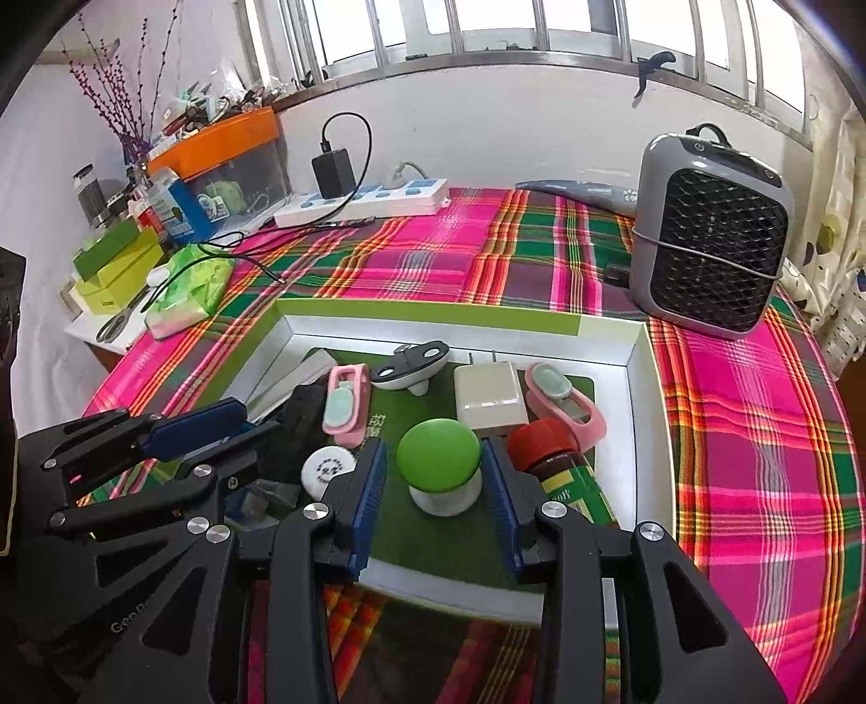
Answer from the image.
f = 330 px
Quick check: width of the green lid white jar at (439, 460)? about 2.8 centimetres
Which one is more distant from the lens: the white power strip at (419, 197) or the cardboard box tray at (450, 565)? the white power strip
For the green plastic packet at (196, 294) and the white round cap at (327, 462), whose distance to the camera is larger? the green plastic packet
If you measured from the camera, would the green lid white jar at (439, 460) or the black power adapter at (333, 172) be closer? the green lid white jar
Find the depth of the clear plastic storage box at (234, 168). about 45.0 centimetres
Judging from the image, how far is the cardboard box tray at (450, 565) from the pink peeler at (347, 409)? about 8.8 centimetres
